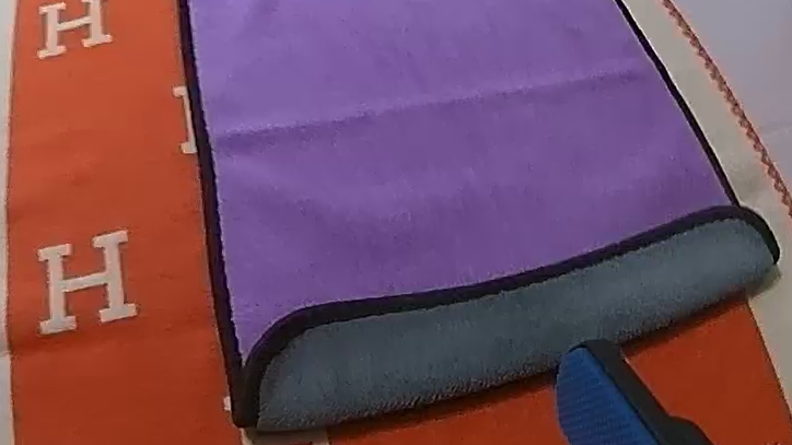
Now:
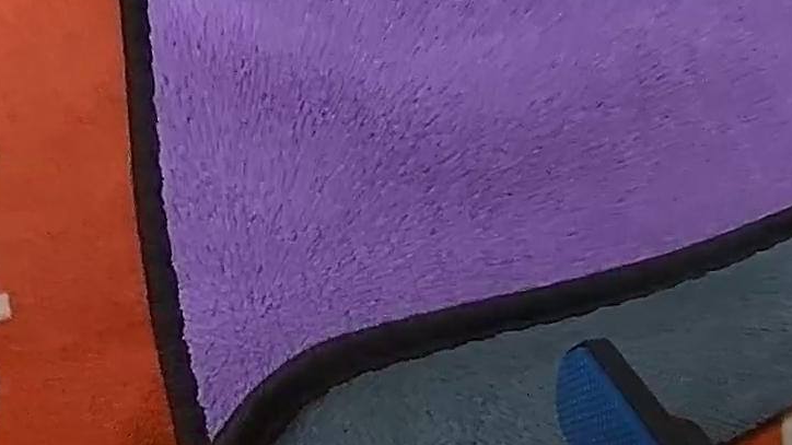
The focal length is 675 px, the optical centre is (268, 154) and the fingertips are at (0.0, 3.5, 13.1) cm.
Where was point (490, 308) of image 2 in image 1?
[382, 301]
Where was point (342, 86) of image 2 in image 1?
[312, 206]
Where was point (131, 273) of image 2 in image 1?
[204, 293]
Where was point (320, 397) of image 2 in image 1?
[297, 337]
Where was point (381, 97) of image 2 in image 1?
[330, 211]
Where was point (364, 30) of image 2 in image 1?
[323, 180]
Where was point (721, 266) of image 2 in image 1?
[512, 289]
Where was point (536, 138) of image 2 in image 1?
[405, 230]
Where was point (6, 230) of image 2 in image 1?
[134, 272]
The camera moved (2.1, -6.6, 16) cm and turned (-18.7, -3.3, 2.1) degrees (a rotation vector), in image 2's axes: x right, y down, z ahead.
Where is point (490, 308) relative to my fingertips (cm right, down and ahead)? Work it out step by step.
Match in image 1: (382, 301)
Lens distortion: small
Without the rotation = (382, 301) rotated by (18.7, 3.3, -2.1) degrees = (422, 74)
Disparity in y = 74 − 308 = -234 px
Pixels from centre = 74 − 154 = -80 px
Depth = (focal length × move down − pixels from centre × move ahead) ÷ disparity = (675 × (-6.6) − (-80) × 16) ÷ (-234) = (-4455 − (-1280)) ÷ (-234) = -3175 ÷ (-234) = 13.6 cm
Right of the camera ≈ 4.7 cm
Down from the camera ≈ 3.3 cm
Offset = (right, down, depth) − fingertips = (4.7, 3.3, 13.6) − (0.0, 3.5, 13.1) = (4.7, -0.2, 0.5) cm
Between the fingers? maybe
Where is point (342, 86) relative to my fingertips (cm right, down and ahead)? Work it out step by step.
Match in image 1: (312, 206)
Lens distortion: small
Without the rotation = (312, 206) rotated by (18.7, 3.3, -2.1) degrees = (351, -21)
Disparity in y = -21 − 86 = -107 px
Pixels from centre = -21 − 154 = -175 px
Depth = (focal length × move down − pixels from centre × move ahead) ÷ disparity = (675 × (-6.6) − (-175) × 16) ÷ (-107) = (-4455 − (-2800)) ÷ (-107) = -1655 ÷ (-107) = 15.5 cm
Right of the camera = (x − centre x) × depth ÷ focal length = (342 − 268) × 15.5 ÷ 675 = 1.7 cm
Down from the camera = (y − centre y) × depth ÷ focal length = (86 − 154) × 15.5 ÷ 675 = -1.6 cm
Offset = (right, down, depth) − fingertips = (1.7, -1.6, 15.5) − (0.0, 3.5, 13.1) = (1.7, -5.1, 2.4) cm
Between the fingers? no
